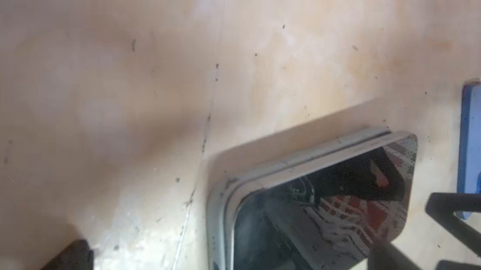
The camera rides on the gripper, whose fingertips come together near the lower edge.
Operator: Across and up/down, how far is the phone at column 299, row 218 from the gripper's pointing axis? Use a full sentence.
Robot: The alignment correction needed for the phone at column 299, row 218 in the tool frame is 35 mm to the right and 25 mm down.
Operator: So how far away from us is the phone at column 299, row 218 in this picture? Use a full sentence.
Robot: The z-distance from the camera to the phone at column 299, row 218 is 140 mm.
